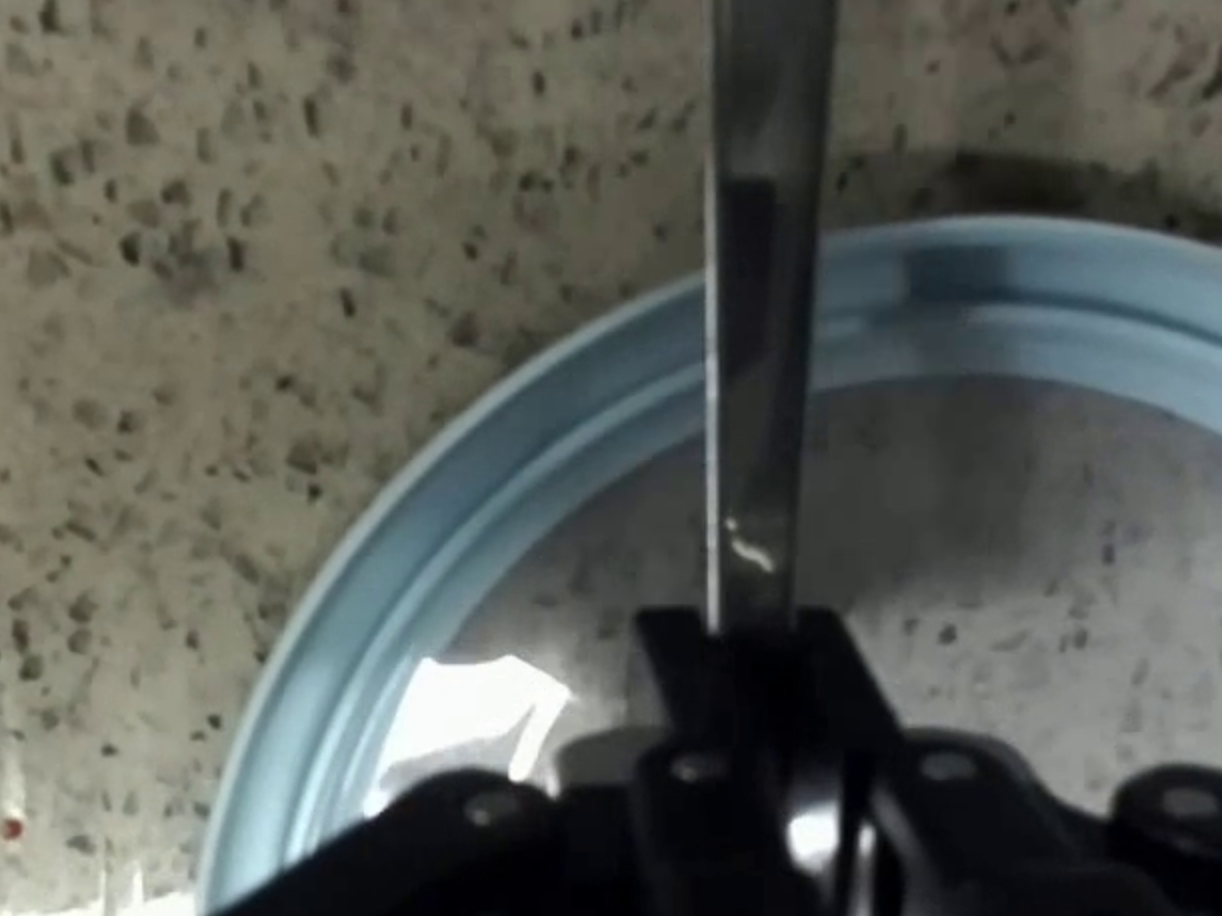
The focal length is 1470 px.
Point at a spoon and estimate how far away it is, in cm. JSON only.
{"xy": [771, 215], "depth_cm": 14.8}
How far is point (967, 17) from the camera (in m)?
0.17
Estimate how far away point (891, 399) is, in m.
0.18
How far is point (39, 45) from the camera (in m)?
0.17
